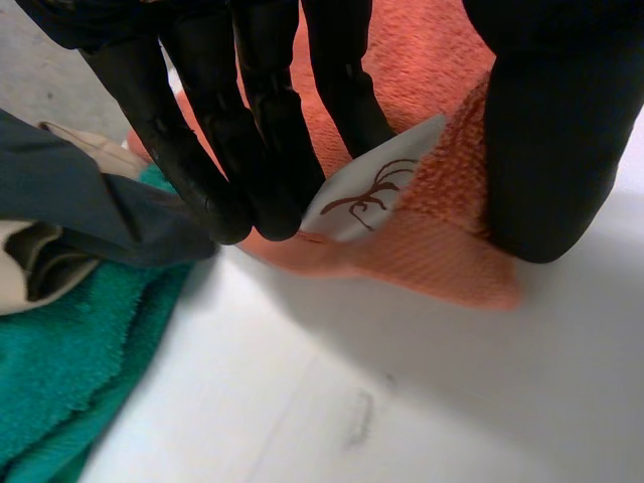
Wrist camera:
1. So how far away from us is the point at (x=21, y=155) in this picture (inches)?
6 inches.
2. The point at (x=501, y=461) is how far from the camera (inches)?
4 inches.
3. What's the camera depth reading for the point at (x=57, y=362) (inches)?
7 inches.
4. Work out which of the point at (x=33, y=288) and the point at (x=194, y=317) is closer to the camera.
The point at (x=33, y=288).
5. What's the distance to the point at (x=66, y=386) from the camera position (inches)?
7 inches.
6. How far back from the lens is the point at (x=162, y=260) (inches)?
7 inches.
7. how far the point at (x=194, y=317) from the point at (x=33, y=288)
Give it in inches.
3 inches.
